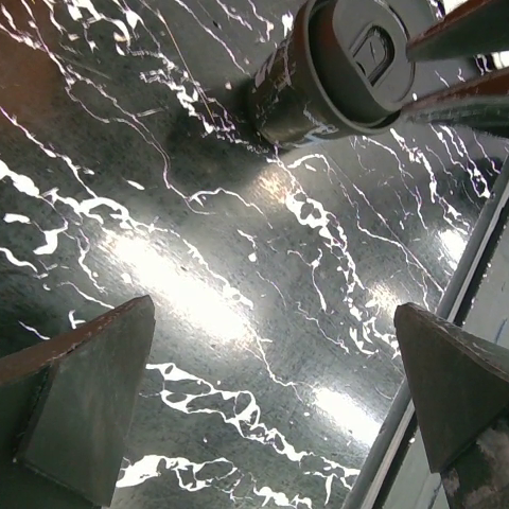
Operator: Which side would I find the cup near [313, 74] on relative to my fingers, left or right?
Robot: right
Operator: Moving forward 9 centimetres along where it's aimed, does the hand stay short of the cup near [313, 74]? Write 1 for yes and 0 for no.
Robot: 1
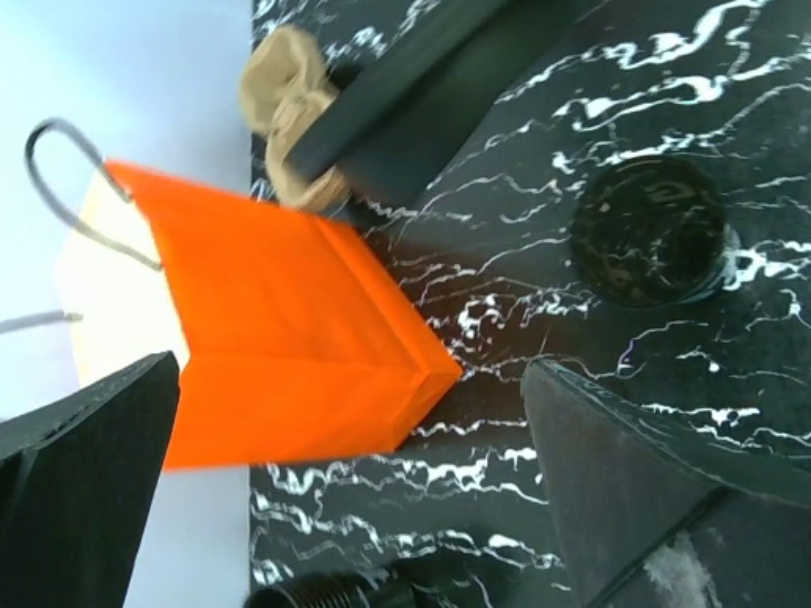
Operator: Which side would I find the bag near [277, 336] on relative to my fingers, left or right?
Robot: left
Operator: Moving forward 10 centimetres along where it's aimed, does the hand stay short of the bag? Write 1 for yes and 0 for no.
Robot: 1
